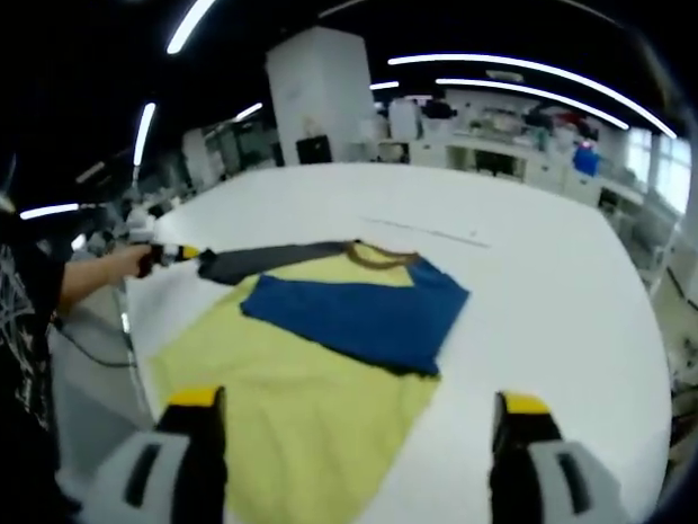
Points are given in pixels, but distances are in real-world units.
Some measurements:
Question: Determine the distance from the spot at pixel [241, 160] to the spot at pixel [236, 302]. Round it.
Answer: roughly 615 centimeters

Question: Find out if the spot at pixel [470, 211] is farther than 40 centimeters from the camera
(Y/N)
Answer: Y

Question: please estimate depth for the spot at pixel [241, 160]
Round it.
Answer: roughly 524 centimeters

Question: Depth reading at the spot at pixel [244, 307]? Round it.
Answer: roughly 35 centimeters

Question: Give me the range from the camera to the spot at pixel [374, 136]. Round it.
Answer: roughly 241 centimeters

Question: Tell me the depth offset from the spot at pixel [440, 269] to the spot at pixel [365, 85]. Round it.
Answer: roughly 236 centimeters

